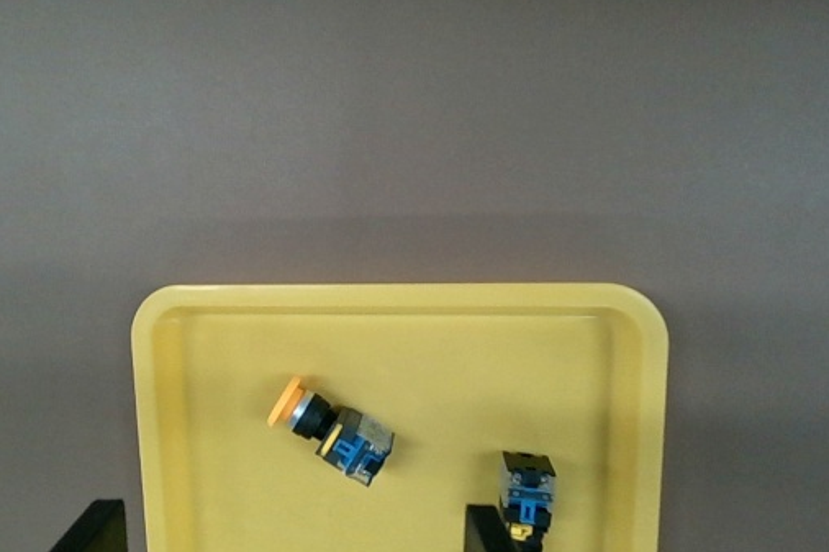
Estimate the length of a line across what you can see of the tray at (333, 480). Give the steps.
Actual size: about 32.9 cm
Endpoints: (144, 482), (660, 479)
Size in pixels = sqrt((660 - 144)^2 + (482 - 479)^2) = 516 px
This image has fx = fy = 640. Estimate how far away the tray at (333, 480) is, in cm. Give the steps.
Depth = focal length * actual size / size in pixels = 640 * 32.9 / 516 = 40.8 cm
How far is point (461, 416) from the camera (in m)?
0.417
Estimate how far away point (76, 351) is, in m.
0.458
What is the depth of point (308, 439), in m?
0.410
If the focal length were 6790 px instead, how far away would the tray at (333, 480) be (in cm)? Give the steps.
Depth = focal length * actual size / size in pixels = 6790 * 32.9 / 516 = 432.9 cm
